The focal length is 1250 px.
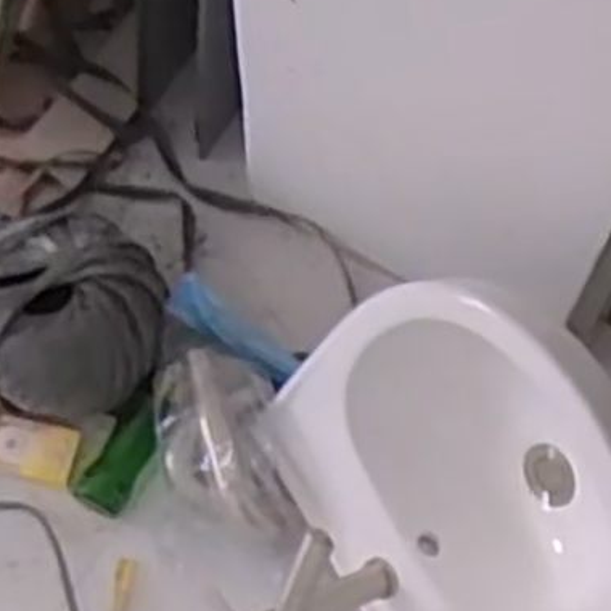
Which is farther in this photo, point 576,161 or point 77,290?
point 77,290

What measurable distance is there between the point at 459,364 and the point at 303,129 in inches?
10.30

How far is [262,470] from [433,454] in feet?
0.545

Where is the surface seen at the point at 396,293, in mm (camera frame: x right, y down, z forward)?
(76, -10, 1051)

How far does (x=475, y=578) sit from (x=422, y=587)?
0.049 meters

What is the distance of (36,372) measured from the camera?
1.178 m

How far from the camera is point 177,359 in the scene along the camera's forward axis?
121.5 cm

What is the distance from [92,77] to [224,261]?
9.86 inches

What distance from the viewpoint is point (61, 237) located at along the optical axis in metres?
1.202

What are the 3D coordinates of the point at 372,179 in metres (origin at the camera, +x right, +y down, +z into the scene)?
(0.064, -0.119, 1.198)

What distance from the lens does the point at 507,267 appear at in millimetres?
1201

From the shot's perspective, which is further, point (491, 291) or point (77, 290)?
point (77, 290)

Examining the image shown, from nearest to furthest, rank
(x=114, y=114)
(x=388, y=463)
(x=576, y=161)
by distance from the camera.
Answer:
(x=576, y=161)
(x=388, y=463)
(x=114, y=114)

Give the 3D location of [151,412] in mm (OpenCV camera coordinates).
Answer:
(-152, 106, 1238)

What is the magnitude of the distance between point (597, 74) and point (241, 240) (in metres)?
0.498

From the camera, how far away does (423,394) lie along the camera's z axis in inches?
45.95

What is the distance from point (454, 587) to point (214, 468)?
0.248 metres

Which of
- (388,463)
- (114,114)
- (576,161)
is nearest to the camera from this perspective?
(576,161)

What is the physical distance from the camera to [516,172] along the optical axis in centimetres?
107.0

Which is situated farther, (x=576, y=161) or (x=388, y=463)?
(x=388, y=463)

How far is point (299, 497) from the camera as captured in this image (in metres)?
1.203

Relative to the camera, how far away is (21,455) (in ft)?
4.079

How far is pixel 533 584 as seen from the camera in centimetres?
109.0
